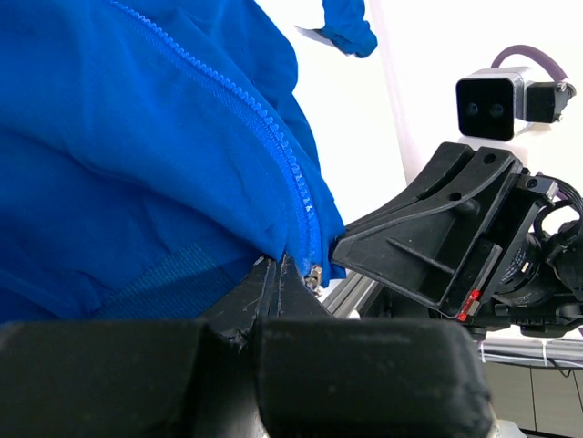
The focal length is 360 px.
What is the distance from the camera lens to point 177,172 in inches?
6.13

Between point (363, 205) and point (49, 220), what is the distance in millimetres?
396

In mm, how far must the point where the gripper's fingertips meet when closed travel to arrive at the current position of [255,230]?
17

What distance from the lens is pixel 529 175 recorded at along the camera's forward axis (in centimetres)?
20.7

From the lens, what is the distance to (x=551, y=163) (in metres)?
0.61

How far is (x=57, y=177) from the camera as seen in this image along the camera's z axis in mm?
146

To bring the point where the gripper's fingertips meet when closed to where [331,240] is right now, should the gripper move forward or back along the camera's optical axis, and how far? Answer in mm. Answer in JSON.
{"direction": "forward", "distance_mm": 30}

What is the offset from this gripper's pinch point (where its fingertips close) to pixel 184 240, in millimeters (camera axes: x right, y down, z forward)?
(-45, -8, 21)

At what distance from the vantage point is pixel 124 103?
15.2cm

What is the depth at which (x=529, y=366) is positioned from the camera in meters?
0.72

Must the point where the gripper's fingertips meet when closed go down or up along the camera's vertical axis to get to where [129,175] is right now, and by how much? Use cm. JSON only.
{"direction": "up", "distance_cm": 3.6}

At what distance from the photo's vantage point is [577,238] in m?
0.23

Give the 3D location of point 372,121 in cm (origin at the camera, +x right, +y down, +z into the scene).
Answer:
(12.6, -15.7, 55.8)

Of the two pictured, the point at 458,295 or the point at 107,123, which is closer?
the point at 107,123

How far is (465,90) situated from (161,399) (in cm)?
27.6

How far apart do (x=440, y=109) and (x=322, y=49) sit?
0.34 meters

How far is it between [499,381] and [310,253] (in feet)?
12.93

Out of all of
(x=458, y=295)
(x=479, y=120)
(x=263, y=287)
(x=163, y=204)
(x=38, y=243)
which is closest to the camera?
(x=263, y=287)

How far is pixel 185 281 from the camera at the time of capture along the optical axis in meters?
0.17

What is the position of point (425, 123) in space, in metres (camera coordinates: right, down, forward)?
(0.263, -0.193, 0.697)

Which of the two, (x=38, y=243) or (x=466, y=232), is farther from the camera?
(x=466, y=232)

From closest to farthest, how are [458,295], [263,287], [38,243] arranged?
[263,287] → [38,243] → [458,295]

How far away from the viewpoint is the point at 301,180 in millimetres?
155

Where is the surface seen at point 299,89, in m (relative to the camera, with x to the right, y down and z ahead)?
(0.008, -0.139, 0.375)

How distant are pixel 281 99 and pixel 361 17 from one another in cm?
25.3

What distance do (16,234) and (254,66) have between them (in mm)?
209

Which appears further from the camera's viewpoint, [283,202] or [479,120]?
[479,120]
